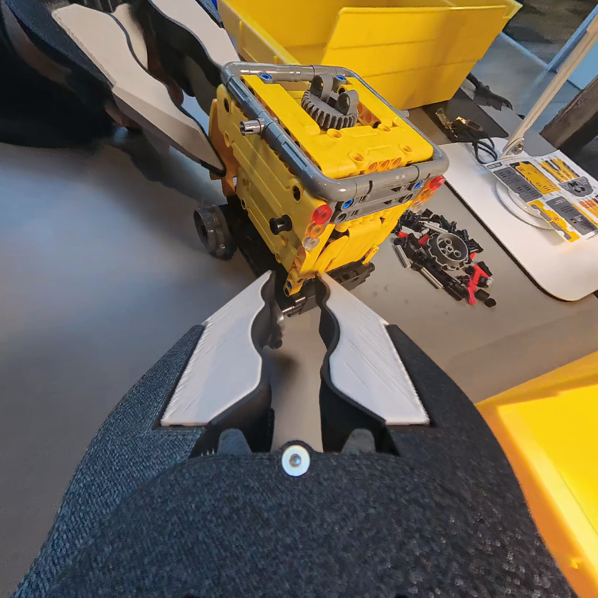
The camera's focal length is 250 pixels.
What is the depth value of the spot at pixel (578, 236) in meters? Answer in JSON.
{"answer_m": 0.263}

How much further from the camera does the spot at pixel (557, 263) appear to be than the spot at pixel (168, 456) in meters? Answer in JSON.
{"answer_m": 0.196}

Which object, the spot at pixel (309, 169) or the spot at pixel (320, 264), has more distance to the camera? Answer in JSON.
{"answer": "spot at pixel (320, 264)"}

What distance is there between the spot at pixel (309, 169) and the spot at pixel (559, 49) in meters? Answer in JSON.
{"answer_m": 5.090}

